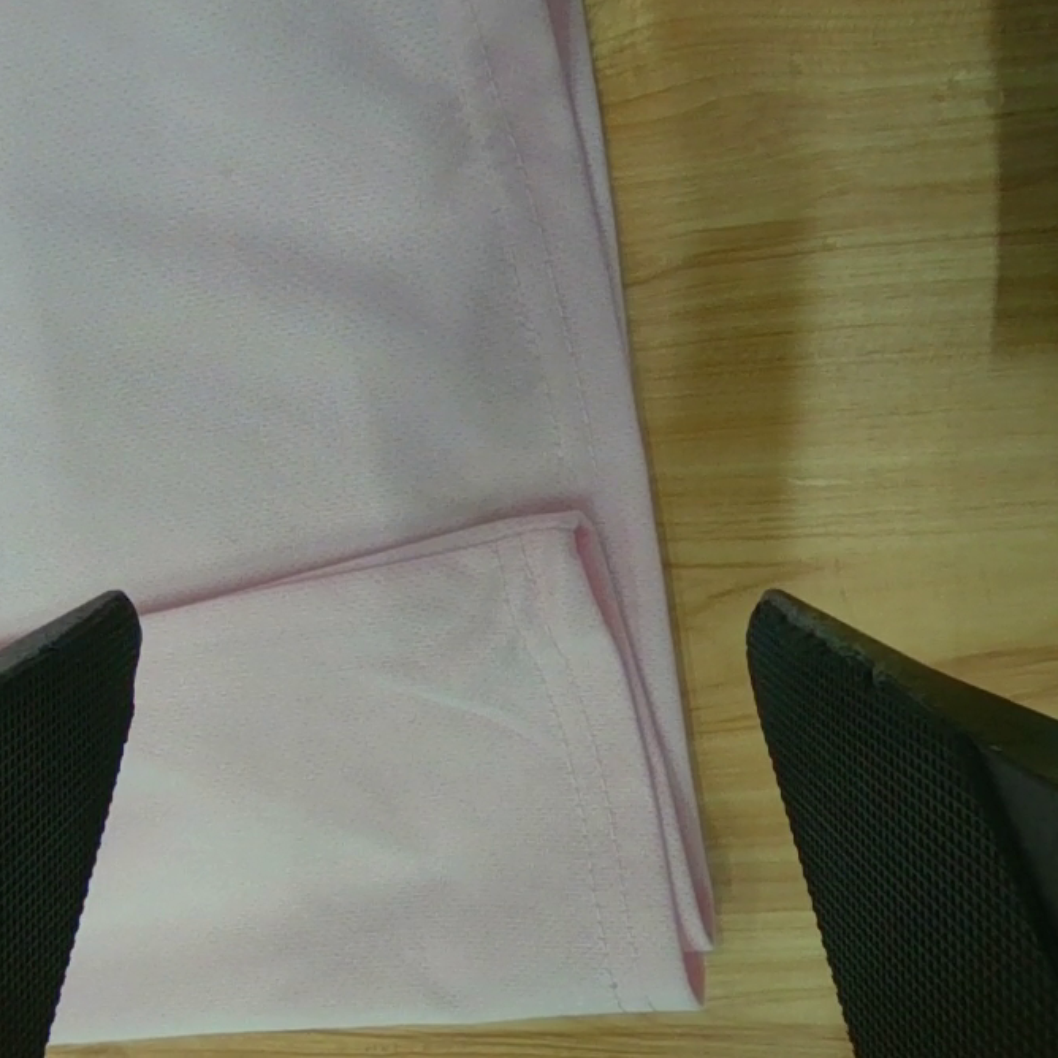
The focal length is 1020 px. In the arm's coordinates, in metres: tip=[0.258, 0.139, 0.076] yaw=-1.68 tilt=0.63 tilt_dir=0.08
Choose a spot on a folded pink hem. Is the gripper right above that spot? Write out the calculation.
Folded pink hem: pixel (501, 773)
Going straight down, the gripper lands at: (496, 488)
Gap right in the image: about 0.001 m
Gap up in the image: about -0.066 m
Image right, in the arm's axes = (cos(yaw), sin(yaw)) = (cos(-1.68), sin(-1.68)) = (-0.109, -0.994)
Image up, in the arm's axes = (-sin(yaw), cos(yaw)) = (0.994, -0.109)
Move = gap right * image right + gap up * image up = 0.001 * (-0.109, -0.994) + (-0.066) * (0.994, -0.109) = (-0.066, 0.006) m
Goal = tip + move = (0.258, 0.139) + (-0.066, 0.006) = (0.192, 0.145) m
Distance to move = sqrt((-0.066)^2 + 0.006^2) = 0.066 m
Lined up (within 0.02 m)? 0.066 >= 0.02, so no
